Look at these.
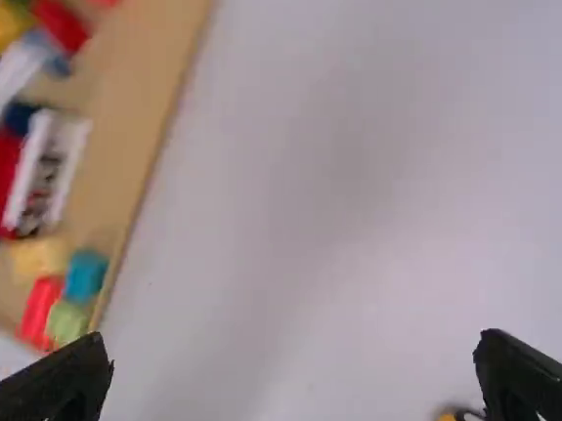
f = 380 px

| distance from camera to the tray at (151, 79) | 32.3 cm |
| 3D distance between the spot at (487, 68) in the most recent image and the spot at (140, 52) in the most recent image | 27.4 cm |
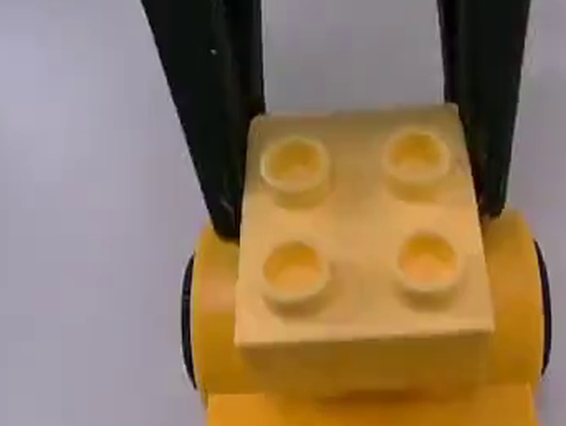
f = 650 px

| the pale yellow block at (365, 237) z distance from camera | 8.8 cm |
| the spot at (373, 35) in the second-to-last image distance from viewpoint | 28.5 cm |
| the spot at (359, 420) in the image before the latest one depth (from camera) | 31.0 cm |
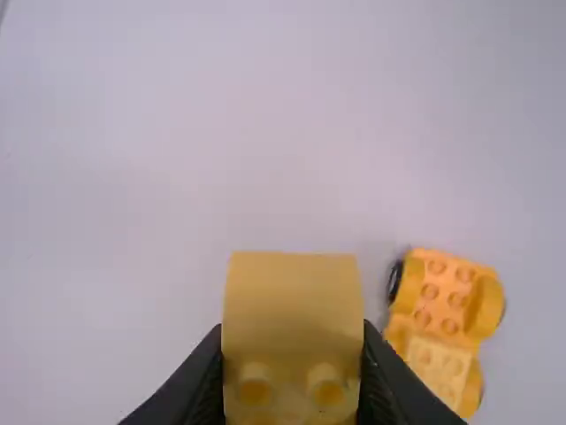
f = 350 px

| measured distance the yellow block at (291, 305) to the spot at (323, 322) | 0.8 cm |
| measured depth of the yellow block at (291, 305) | 7.9 cm |
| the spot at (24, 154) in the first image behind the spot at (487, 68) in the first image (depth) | 4.7 cm |
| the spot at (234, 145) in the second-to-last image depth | 9.5 cm |
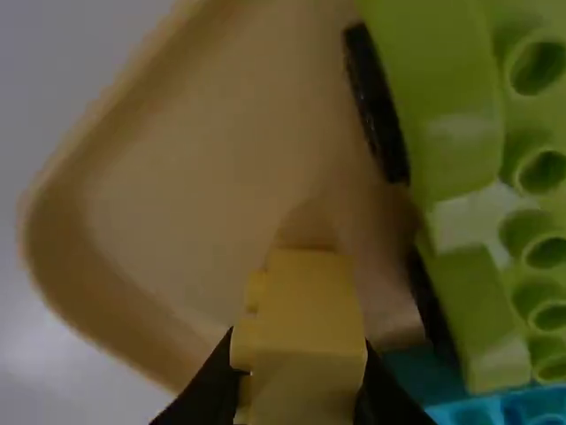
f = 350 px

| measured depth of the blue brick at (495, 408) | 8.8 cm |
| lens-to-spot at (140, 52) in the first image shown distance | 32.4 cm |
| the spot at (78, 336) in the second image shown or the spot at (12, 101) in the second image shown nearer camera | The spot at (78, 336) in the second image shown |
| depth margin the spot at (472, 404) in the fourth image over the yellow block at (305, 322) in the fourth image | 2.5 cm |
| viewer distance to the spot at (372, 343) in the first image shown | 30.3 cm |
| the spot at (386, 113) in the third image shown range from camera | 23.8 cm |
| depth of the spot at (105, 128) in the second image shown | 19.1 cm |
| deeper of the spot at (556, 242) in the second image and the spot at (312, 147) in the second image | The spot at (556, 242) in the second image |
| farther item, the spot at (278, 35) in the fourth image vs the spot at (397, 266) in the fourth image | The spot at (397, 266) in the fourth image |
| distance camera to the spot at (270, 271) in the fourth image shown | 7.7 cm |
